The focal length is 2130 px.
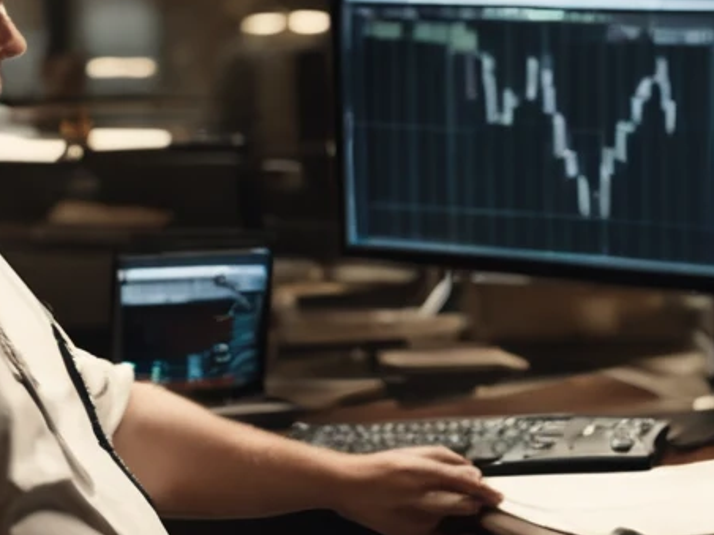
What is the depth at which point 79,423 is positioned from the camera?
1.84m

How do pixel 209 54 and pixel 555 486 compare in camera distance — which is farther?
pixel 209 54

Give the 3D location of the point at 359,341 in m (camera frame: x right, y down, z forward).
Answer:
(0.00, 0.10, 2.86)

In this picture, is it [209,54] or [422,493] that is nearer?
[422,493]

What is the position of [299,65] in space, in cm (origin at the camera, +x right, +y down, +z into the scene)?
(-11, -37, 395)

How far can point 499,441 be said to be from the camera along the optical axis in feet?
7.17

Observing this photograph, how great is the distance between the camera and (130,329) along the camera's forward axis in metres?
2.46

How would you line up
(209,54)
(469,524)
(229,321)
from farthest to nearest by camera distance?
(209,54) > (229,321) > (469,524)

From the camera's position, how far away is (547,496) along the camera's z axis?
1.99 m

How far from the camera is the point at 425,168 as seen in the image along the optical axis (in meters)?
2.59

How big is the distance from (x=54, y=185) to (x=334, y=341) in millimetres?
418

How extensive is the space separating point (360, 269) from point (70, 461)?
3446 mm

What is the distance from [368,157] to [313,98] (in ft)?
3.74

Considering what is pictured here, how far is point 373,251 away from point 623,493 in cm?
73

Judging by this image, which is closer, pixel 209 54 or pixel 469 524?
pixel 469 524

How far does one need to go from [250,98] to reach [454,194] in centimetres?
391

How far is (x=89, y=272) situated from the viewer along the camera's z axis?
102 inches

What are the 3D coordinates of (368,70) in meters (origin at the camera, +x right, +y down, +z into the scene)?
(0.01, -0.24, 2.59)

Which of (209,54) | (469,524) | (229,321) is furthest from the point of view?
(209,54)

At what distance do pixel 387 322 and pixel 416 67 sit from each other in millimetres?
478

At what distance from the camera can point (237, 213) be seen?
280 cm

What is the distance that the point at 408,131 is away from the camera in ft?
8.48

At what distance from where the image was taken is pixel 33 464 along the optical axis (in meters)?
1.68
